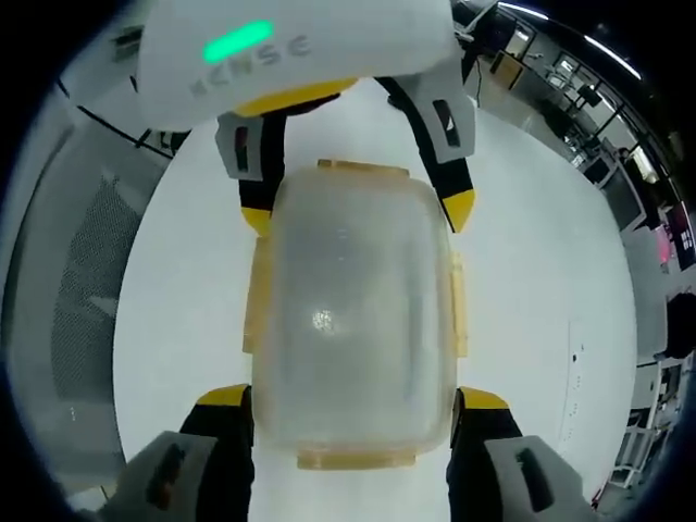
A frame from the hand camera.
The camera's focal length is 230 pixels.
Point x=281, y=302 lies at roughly 11.3 centimeters from the camera.
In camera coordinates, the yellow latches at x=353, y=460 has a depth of 10.0 centimeters.
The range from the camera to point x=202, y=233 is 19.3 centimeters.
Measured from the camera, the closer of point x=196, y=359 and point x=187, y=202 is point x=196, y=359.
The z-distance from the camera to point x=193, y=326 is 16.7 centimeters.
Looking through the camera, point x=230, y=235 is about 19.5 centimeters away.
